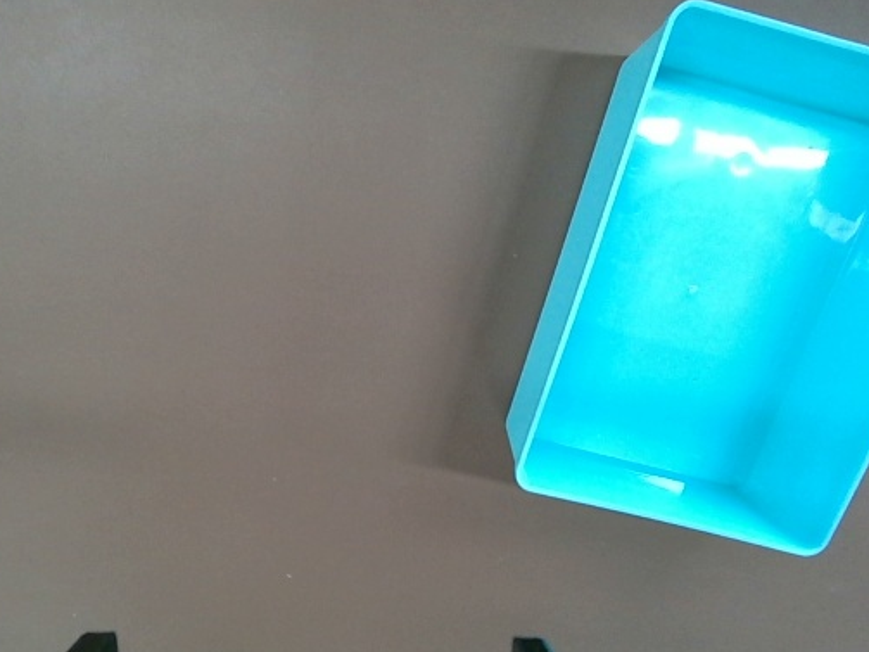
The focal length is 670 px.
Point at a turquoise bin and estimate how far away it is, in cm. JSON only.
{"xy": [716, 372], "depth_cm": 55.6}
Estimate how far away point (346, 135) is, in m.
0.505
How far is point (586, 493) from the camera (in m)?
0.493
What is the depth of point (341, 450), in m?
0.579
